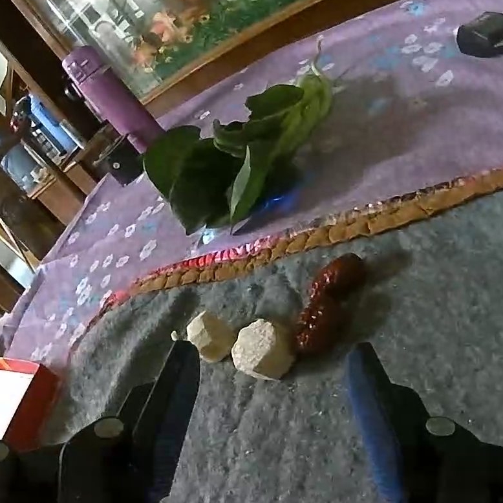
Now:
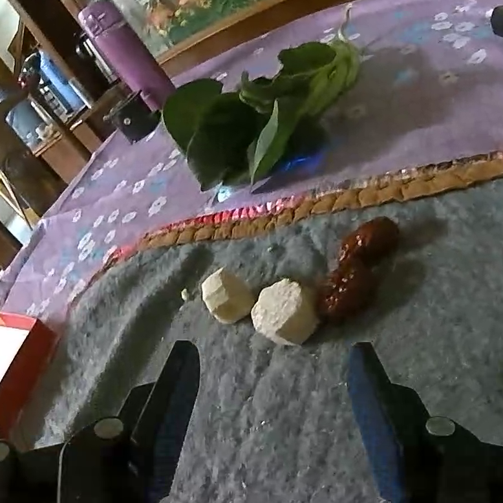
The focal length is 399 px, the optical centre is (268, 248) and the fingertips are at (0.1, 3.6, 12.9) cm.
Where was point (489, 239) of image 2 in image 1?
[451, 267]
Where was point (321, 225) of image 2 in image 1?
[295, 264]
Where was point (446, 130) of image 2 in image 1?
[416, 156]
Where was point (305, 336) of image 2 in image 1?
[281, 372]
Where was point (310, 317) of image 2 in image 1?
[285, 355]
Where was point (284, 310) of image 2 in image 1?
[260, 349]
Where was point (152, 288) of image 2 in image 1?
[145, 331]
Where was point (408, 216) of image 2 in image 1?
[375, 250]
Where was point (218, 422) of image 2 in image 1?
[208, 453]
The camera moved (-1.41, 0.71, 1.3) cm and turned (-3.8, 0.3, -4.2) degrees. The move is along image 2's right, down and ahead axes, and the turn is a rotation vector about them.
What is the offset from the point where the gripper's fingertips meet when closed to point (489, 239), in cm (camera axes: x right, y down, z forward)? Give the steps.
In image 1: (451, 267)
Lens distortion: too large to triangulate
Depth ≈ 15.3 cm
Right of the camera ≈ 9.5 cm
Down from the camera ≈ -0.4 cm
Offset = (right, down, depth) - fingertips = (9.5, -0.4, 15.3) - (0.1, 3.6, 12.9) = (9.4, -4.0, 2.4) cm
Between the fingers? no
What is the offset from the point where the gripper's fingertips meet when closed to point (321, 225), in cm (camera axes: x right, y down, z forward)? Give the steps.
In image 1: (295, 264)
Lens distortion: small
Without the rotation = (295, 264) rotated by (3.8, -0.3, 4.2) degrees = (293, 239)
Disparity in x = 293 - 321 = -28 px
Pixels from centre = 293 - 268 = 25 px
Depth = (focal length · move right - pixels from centre · move ahead) / disparity = (399 · (-1.41) - 25 · 1.3) / (-28) = (-562.59 - 32.5) / (-28) = -595.09 / (-28) = 21.3 cm
Right of the camera = (x - centre x) · depth / focal length = (321 - 268) · 21.3 / 399 = 2.8 cm
Down from the camera = (y - centre y) · depth / focal length = (225 - 248) · 21.3 / 399 = -1.2 cm
Offset = (right, down, depth) - fingertips = (2.8, -1.2, 21.3) - (0.1, 3.6, 12.9) = (2.7, -4.8, 8.4) cm
Between the fingers? no
